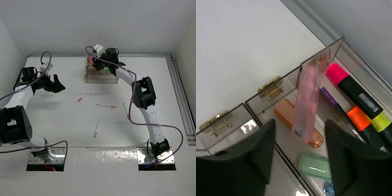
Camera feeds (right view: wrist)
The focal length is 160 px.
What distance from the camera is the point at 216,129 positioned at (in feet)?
0.623

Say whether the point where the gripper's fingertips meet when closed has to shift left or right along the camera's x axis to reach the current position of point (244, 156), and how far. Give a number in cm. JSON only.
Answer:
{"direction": "left", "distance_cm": 2.7}

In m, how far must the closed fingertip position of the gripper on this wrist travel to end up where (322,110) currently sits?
0.095

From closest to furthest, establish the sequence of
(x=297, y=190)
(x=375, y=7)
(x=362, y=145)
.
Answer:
(x=362, y=145) → (x=297, y=190) → (x=375, y=7)

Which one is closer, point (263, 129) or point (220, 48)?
point (263, 129)

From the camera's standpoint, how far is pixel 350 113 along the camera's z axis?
0.755ft

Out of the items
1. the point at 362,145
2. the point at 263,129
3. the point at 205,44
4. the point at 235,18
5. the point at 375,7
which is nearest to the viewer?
the point at 362,145

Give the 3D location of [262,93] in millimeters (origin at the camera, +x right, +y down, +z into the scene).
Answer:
(-37, -6, 196)

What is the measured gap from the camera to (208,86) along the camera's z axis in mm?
250

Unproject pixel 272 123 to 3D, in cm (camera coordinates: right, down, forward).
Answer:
(-1.8, 2.1, 13.5)

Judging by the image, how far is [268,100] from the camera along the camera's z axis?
0.220 metres

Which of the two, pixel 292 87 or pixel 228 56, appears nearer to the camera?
pixel 292 87

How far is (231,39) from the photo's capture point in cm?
27.9

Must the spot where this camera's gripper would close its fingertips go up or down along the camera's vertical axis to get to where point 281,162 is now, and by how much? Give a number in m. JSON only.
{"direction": "down", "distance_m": 0.065}

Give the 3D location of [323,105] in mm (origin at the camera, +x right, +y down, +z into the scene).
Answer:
(43, 12, 234)

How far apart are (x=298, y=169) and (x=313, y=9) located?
310mm

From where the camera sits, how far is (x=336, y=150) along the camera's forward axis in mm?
95

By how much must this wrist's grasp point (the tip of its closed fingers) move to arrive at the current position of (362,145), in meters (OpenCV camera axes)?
(0.031, 0.002, -0.065)

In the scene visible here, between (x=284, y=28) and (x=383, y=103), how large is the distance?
22.1 centimetres

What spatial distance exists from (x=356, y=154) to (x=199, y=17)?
337 millimetres

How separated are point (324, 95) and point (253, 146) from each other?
162 millimetres

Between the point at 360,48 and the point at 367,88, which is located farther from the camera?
the point at 360,48

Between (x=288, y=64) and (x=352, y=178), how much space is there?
0.227 metres

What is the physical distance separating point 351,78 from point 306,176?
6.13 inches

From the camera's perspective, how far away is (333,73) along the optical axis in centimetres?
25.1

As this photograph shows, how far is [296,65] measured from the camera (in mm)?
271

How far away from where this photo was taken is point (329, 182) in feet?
0.703
